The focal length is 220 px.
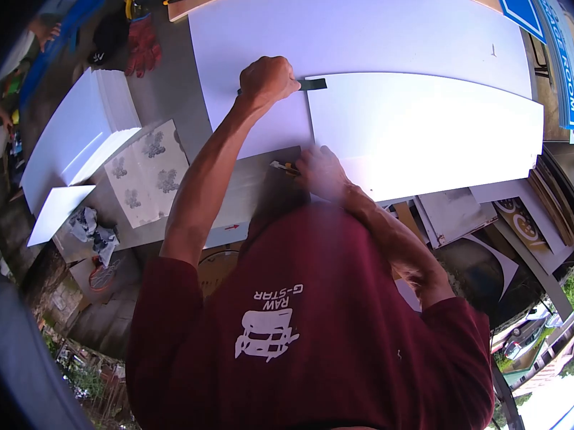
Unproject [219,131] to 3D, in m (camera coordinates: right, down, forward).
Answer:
(-0.099, -0.122, 0.294)

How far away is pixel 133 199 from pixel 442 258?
1.47m

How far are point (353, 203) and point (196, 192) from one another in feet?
0.92

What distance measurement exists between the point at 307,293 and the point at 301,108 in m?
0.39

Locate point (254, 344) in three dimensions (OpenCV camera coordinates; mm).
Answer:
(-33, 124, 184)

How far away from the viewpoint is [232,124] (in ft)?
0.94

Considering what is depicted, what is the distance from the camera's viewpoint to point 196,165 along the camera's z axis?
0.29 m

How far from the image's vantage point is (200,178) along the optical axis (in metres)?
0.29

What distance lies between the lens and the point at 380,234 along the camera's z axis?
37.3 cm

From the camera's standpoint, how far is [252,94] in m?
0.28

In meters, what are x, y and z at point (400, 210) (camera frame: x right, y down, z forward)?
(0.715, -0.035, 1.269)

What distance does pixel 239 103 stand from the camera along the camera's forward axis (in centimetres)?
29.1

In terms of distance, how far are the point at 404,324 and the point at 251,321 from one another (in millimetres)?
172

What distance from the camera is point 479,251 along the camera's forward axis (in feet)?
3.07

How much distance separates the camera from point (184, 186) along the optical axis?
0.955 feet

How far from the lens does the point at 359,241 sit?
0.32 m
